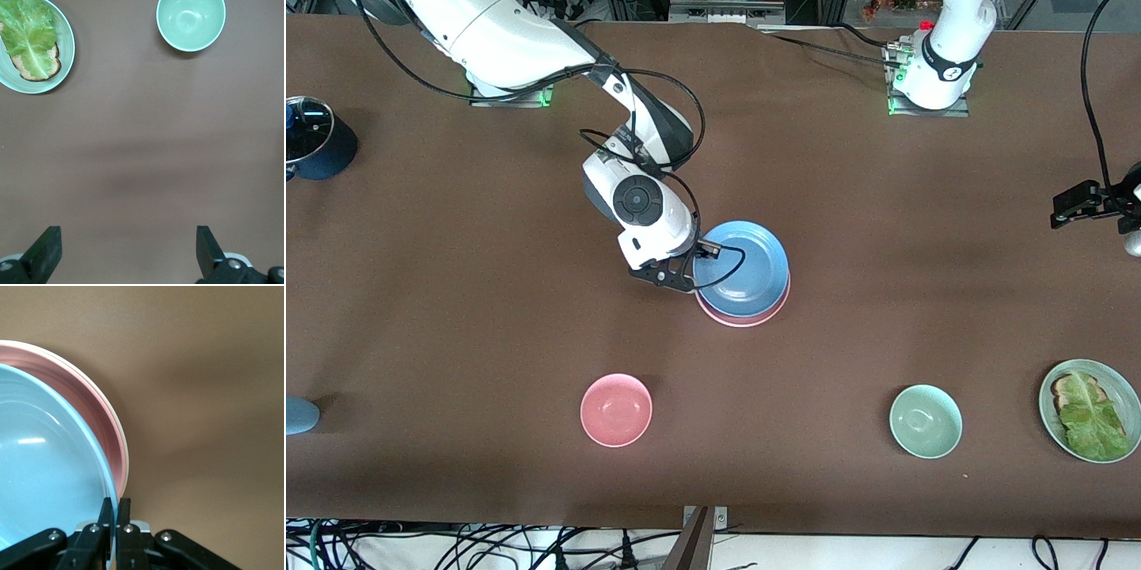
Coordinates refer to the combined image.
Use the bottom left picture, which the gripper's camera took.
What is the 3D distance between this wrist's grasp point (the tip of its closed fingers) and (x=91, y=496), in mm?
27

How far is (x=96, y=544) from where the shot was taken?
0.102m

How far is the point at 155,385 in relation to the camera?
195mm

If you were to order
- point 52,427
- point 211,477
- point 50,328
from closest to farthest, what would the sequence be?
point 52,427 → point 50,328 → point 211,477

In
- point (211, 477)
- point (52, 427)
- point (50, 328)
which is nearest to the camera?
point (52, 427)

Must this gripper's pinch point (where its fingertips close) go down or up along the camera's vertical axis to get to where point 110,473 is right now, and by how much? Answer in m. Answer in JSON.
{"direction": "up", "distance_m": 0.029}

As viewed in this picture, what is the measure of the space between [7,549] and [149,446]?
139 millimetres

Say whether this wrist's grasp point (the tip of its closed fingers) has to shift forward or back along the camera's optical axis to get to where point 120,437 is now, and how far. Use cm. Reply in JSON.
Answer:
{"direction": "forward", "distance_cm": 2.8}

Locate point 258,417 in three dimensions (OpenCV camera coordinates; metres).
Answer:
(0.099, -0.009, 0.197)

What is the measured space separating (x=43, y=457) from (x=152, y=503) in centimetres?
11.9

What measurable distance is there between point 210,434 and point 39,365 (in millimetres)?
152

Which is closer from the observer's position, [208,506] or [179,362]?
[179,362]

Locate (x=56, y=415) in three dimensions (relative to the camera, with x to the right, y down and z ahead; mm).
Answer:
(-61, -9, 158)

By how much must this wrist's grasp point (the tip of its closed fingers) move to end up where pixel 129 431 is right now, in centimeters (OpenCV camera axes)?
(0.5, -5.7, 4.8)

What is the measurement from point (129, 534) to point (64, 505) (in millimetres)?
91

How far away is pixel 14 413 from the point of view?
164 millimetres

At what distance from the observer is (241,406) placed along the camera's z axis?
196 millimetres

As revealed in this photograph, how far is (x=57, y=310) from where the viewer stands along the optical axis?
181 millimetres

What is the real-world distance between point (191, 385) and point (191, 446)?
5.5 centimetres

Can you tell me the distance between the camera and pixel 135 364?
0.627 ft

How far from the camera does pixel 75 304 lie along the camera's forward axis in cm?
17.9

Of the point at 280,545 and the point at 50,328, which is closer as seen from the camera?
the point at 50,328

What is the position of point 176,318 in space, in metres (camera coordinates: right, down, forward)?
(0.027, -0.085, 0.177)

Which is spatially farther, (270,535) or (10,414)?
(270,535)

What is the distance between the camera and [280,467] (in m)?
0.211

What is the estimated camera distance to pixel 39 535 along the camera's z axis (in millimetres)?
108

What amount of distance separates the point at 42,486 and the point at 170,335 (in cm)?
15.8
